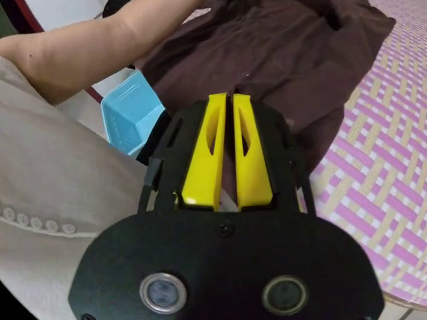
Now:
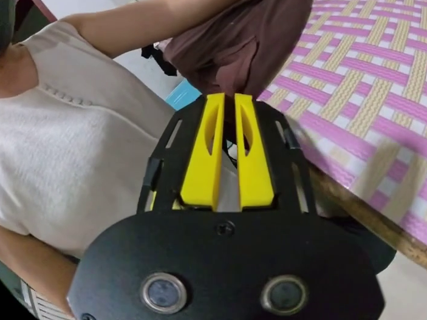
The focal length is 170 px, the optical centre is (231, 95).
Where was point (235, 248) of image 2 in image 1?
on the gripper
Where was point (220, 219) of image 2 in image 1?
on the gripper
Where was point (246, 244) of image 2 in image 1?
on the gripper
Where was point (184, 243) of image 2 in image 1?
on the gripper
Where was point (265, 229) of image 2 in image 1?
on the gripper
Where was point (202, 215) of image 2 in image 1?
on the gripper
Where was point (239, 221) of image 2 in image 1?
on the gripper
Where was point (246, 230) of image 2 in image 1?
on the gripper
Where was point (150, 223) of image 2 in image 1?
on the gripper
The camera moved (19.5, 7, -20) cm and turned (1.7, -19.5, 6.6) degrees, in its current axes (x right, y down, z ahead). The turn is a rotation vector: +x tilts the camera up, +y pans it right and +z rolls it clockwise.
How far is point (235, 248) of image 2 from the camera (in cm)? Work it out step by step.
In image 1: it moves with the camera, so can't triangulate
Depth: about 3.9 cm
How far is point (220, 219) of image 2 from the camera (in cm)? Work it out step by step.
In image 1: it moves with the camera, so can't triangulate
Depth: about 4.7 cm
